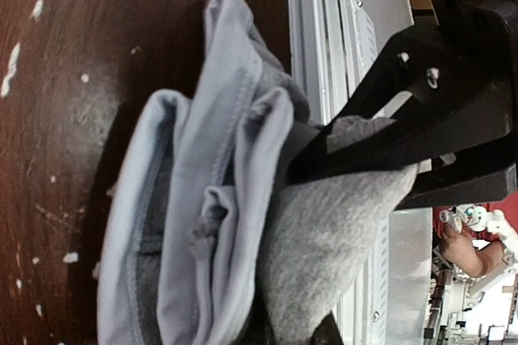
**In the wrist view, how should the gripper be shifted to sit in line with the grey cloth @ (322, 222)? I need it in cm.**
To point right at the grey cloth @ (322, 222), I need to shift 0.8 centimetres right and 3.6 centimetres up.

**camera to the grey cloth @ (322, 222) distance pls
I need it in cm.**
The distance from the camera to the grey cloth @ (322, 222) comes out to 8.0 centimetres.

